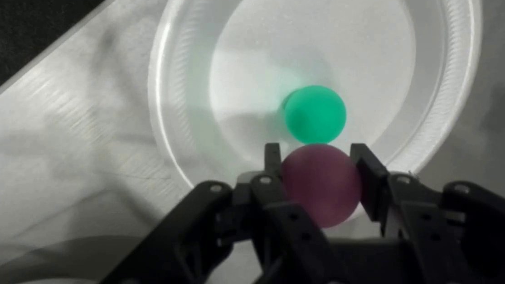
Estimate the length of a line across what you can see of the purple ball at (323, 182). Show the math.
Physical size: about 3.8 cm
Endpoints: (292, 152), (354, 211)
Size in pixels = sqrt((354 - 292)^2 + (211 - 152)^2) = 86 px
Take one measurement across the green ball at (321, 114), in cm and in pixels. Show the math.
Physical size: about 4.3 cm
Endpoints: (282, 114), (346, 114)
Size in pixels = 346 - 282 = 64 px
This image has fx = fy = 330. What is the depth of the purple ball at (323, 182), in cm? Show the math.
Distance = focal length * physical size / size in pixels = 330 * 3.8 / 86 = 14.6 cm
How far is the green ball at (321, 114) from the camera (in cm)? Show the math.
Distance = focal length * physical size / size in pixels = 330 * 4.3 / 64 = 22.2 cm
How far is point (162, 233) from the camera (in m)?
0.097
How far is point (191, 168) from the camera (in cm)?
21.4
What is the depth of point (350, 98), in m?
0.247
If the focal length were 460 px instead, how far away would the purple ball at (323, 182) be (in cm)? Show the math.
Distance = focal length * physical size / size in pixels = 460 * 3.8 / 86 = 20.3 cm
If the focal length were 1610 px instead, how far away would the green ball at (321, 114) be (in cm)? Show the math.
Distance = focal length * physical size / size in pixels = 1610 * 4.3 / 64 = 108.2 cm
